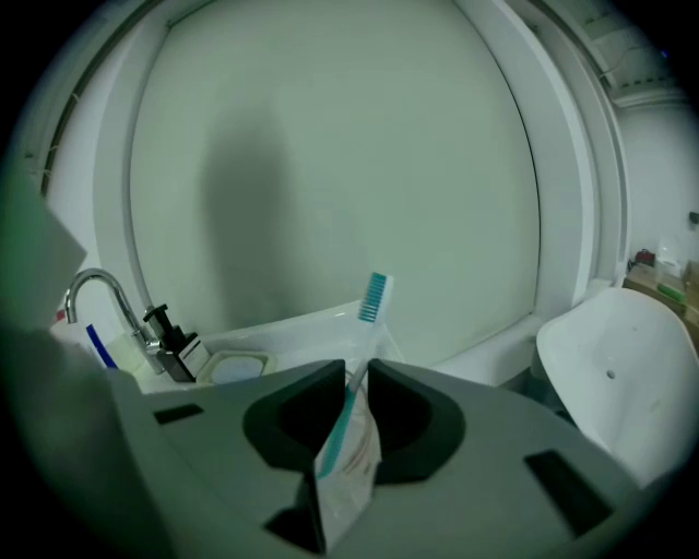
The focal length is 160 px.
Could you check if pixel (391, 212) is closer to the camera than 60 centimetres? yes
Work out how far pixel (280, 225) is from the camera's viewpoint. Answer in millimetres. 362 millimetres
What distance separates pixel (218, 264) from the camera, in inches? 14.3 inches
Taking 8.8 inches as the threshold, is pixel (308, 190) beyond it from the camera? yes
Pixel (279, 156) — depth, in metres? 0.318 metres
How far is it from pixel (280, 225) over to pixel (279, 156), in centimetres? 16.7 centimetres
